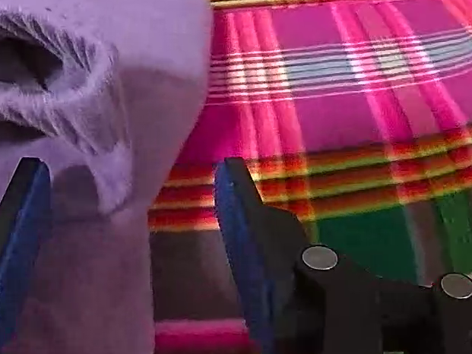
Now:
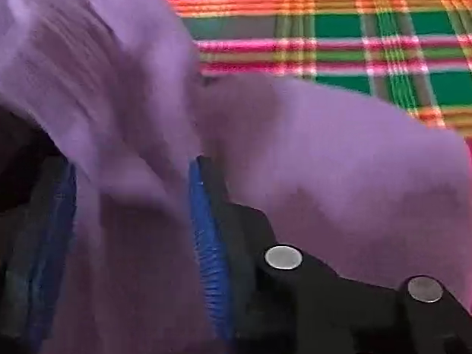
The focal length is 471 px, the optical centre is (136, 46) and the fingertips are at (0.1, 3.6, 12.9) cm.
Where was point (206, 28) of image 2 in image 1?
out of view
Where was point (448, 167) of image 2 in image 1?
[173, 21]
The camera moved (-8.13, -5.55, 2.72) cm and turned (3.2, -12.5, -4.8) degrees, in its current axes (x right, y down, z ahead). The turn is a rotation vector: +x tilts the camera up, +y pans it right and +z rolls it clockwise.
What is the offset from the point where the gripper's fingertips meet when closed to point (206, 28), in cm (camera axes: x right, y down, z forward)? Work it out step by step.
In image 1: out of view, so can't triangulate
Estimated depth ~ 37.4 cm
Right of the camera = (x - centre x) * depth / focal length = (206 - 136) * 37.4 / 471 = 5.6 cm
Down from the camera = (y - centre y) * depth / focal length = (28 - 46) * 37.4 / 471 = -1.4 cm
Offset = (right, down, depth) - fingertips = (5.6, -1.4, 37.4) - (0.1, 3.6, 12.9) = (5.5, -5.0, 24.5) cm
Between the fingers? no
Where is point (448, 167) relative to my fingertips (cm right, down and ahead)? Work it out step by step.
In image 1: (173, 21)
Lens distortion: too large to triangulate
Estimated depth ~ 17.0 cm
Right of the camera ~ 13.8 cm
Down from the camera ~ 5.4 cm
Offset = (right, down, depth) - fingertips = (13.8, 5.4, 17.0) - (0.1, 3.6, 12.9) = (13.7, 1.8, 4.1) cm
Between the fingers? no
